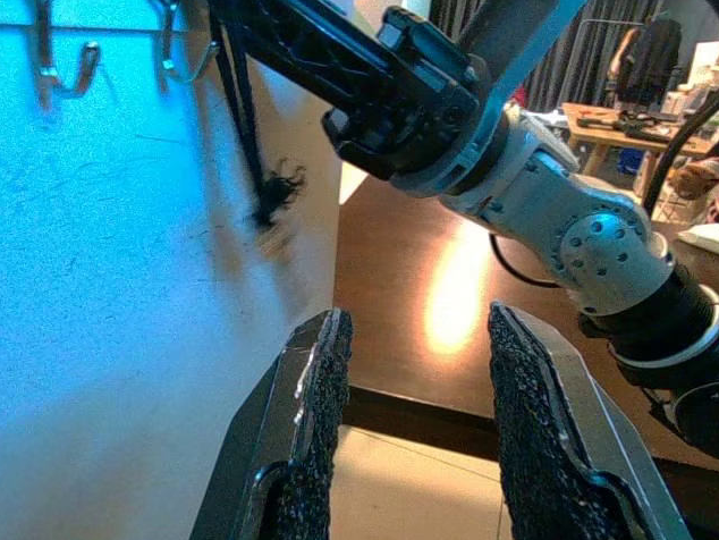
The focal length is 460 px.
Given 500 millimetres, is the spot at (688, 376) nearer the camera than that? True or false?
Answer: True.
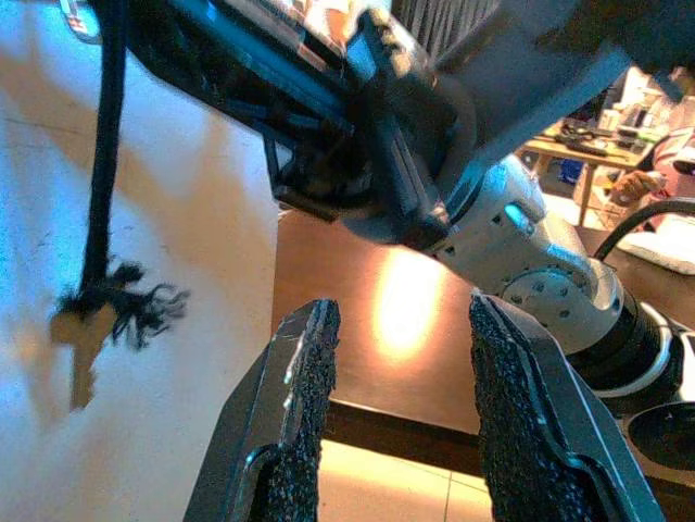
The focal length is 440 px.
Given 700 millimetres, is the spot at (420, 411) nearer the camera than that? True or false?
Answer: True.
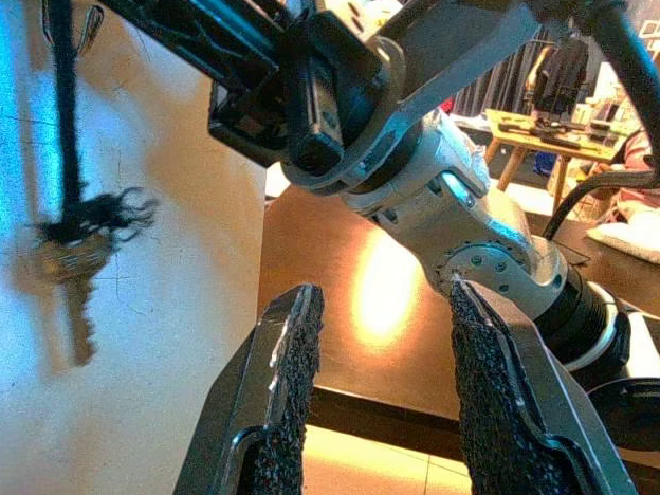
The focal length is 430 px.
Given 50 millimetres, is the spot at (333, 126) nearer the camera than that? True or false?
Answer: False.
